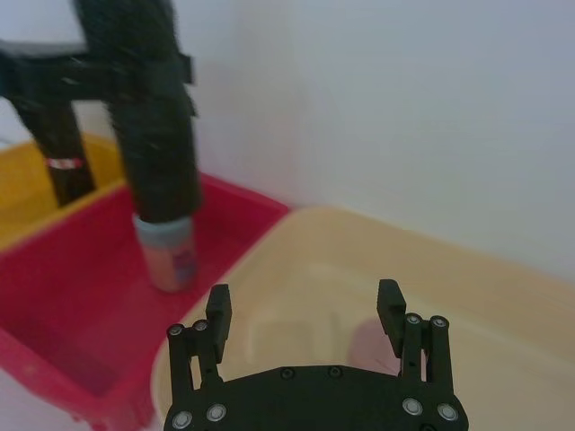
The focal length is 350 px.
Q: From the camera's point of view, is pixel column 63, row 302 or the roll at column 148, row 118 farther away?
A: Pixel column 63, row 302.
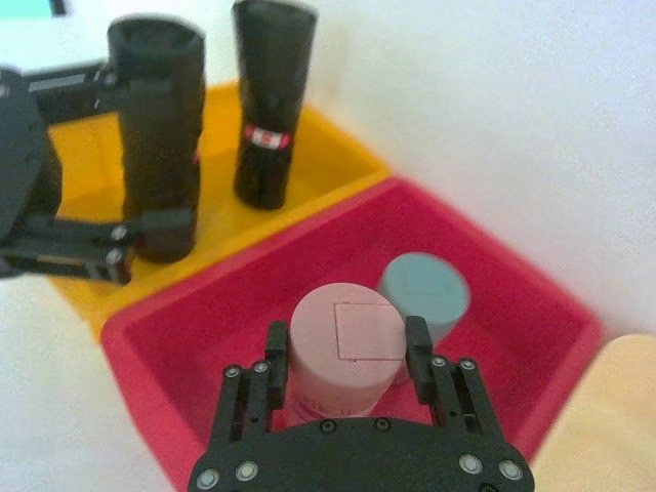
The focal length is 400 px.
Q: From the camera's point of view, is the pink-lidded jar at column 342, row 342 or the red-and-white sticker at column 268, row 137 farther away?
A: The red-and-white sticker.
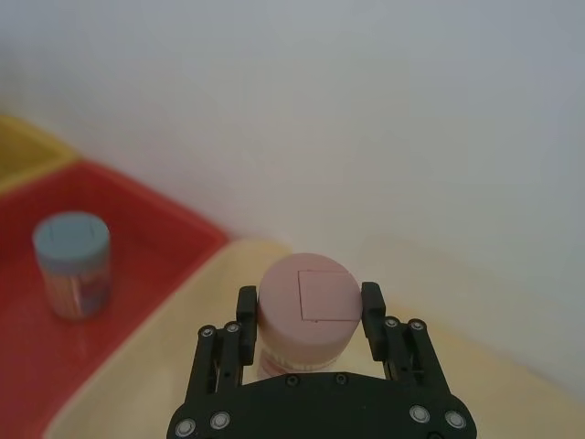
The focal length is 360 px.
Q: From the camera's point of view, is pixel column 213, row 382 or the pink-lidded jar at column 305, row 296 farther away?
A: The pink-lidded jar at column 305, row 296.
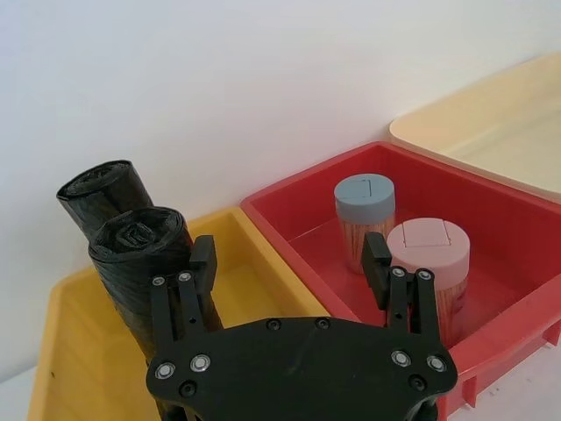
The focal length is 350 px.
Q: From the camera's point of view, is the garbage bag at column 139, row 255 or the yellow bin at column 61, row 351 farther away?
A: The yellow bin.
